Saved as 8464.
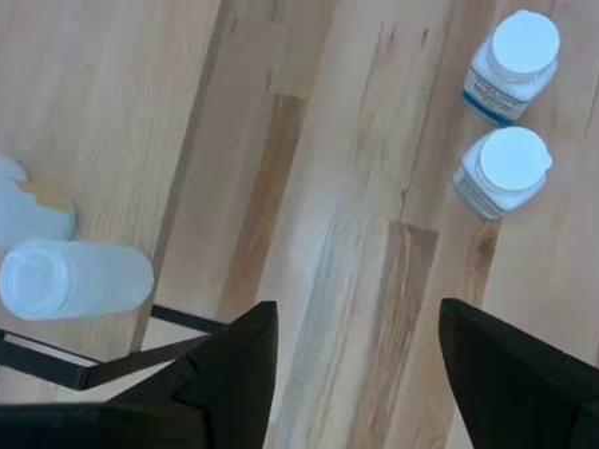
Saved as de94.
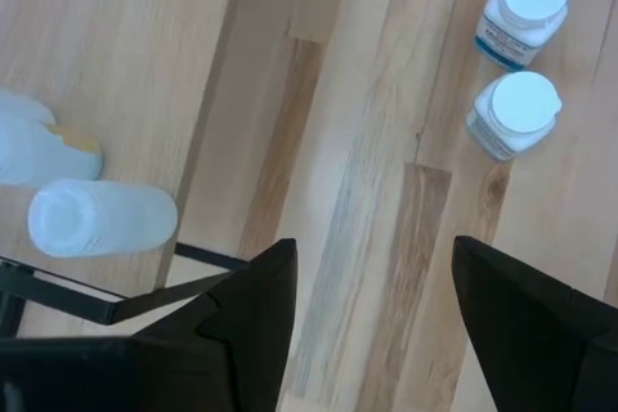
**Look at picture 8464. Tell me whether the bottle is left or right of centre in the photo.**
right

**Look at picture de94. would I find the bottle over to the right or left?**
right

